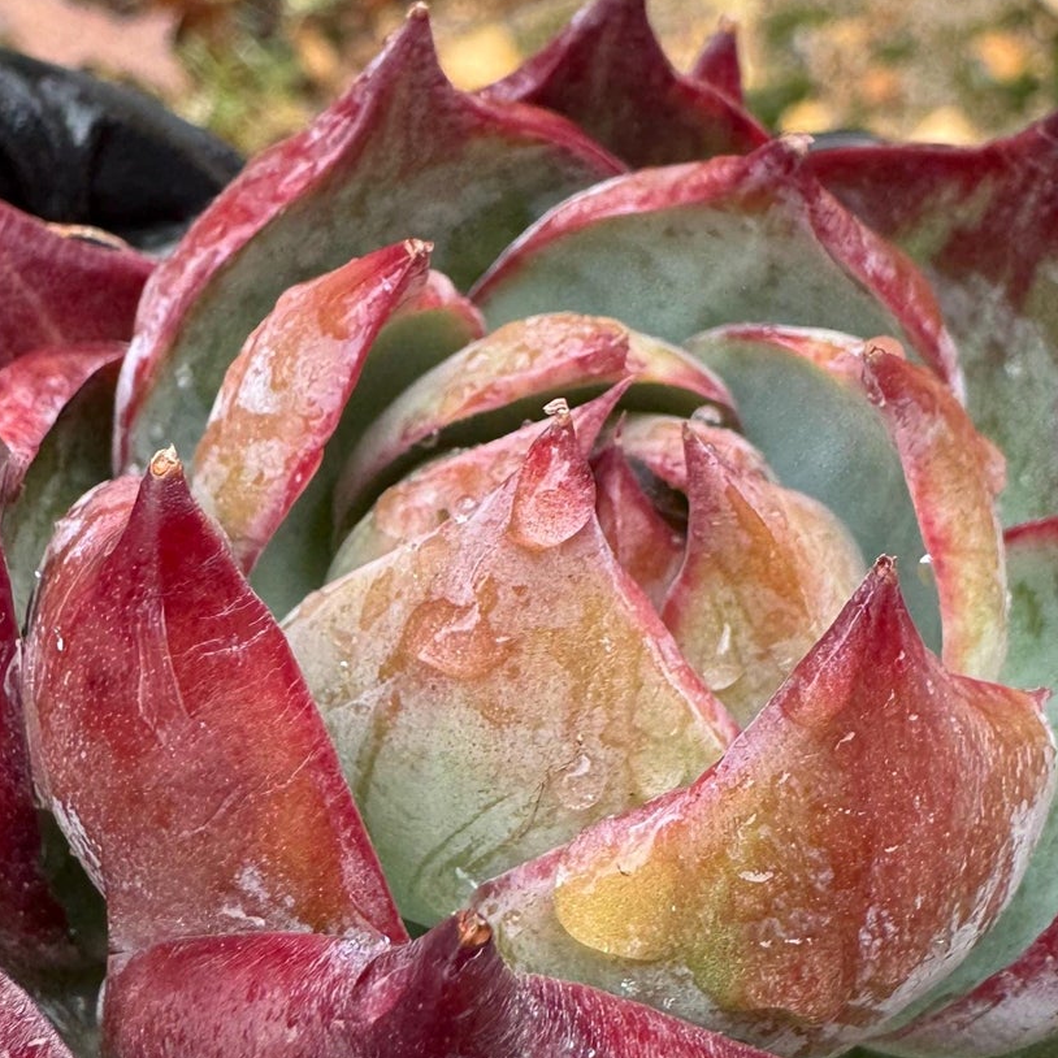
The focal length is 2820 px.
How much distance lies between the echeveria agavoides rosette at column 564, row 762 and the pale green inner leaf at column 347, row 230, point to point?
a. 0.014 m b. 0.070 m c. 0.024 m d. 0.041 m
d
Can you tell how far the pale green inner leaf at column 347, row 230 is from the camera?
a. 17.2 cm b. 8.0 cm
a
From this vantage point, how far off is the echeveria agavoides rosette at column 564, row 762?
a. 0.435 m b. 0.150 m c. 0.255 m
b
